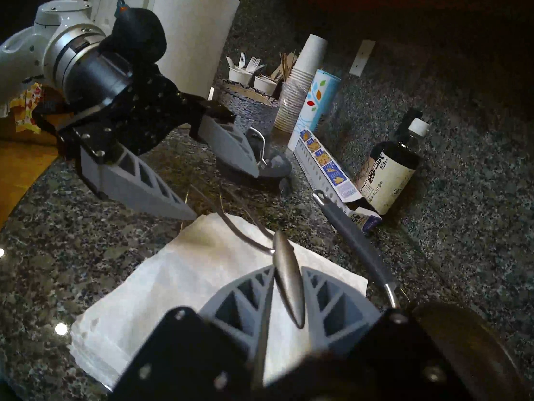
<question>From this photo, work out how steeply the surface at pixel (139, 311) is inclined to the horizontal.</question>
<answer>Approx. 2°</answer>
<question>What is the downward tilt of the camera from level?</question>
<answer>Approx. 31°</answer>
